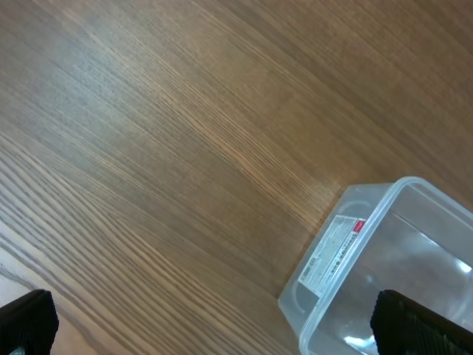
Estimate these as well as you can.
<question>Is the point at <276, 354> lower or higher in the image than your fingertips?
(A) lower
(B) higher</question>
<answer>(A) lower</answer>
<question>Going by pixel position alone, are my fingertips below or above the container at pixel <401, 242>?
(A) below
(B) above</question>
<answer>(A) below</answer>
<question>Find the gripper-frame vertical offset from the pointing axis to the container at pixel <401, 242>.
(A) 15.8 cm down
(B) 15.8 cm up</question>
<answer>(A) 15.8 cm down</answer>
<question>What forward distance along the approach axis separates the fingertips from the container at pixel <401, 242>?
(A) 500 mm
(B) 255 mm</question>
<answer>(B) 255 mm</answer>
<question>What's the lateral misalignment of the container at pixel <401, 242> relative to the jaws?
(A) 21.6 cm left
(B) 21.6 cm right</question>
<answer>(B) 21.6 cm right</answer>
